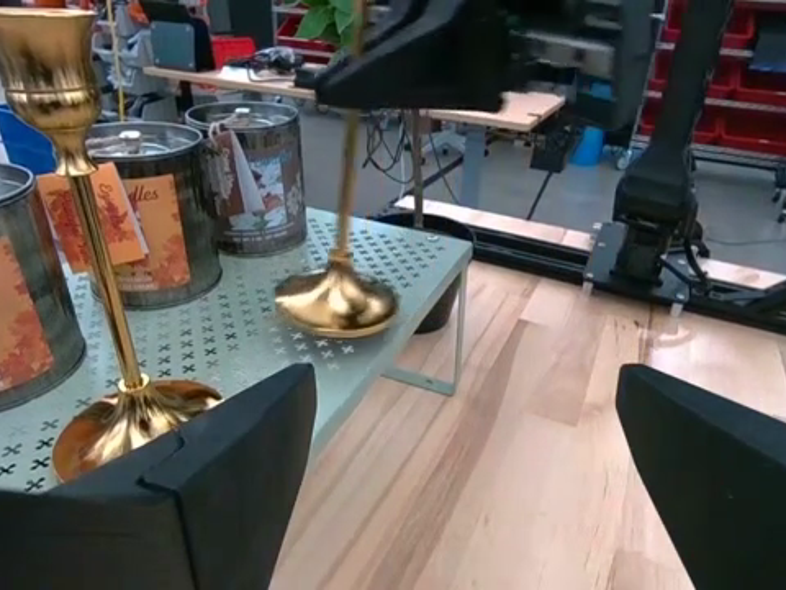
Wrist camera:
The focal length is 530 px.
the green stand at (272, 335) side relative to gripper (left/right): left
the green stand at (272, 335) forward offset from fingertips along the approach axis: 17 centimeters
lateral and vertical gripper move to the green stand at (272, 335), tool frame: left 9 centimeters / down 6 centimeters
